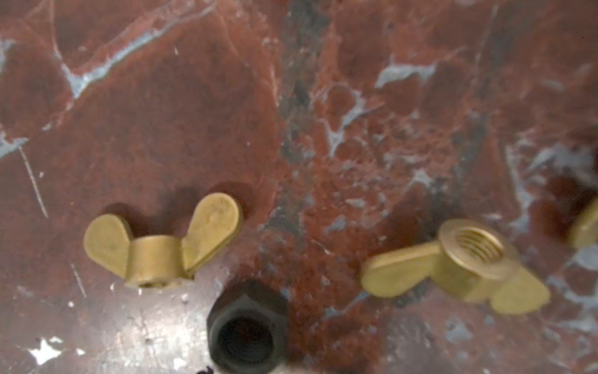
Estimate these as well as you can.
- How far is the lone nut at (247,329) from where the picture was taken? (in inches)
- The camera is 3.4 inches from the lone nut at (247,329).
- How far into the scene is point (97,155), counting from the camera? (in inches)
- The depth is 3.4 inches.
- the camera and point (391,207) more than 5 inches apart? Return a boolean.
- false
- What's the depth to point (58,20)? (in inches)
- It's roughly 3.2 inches from the lens.
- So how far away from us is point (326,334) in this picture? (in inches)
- Depth: 3.7 inches.
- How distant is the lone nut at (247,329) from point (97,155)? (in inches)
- Approximately 2.7 inches.
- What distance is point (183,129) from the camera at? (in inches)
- Its depth is about 3.4 inches.
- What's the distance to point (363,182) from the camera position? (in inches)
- Its depth is about 3.5 inches.
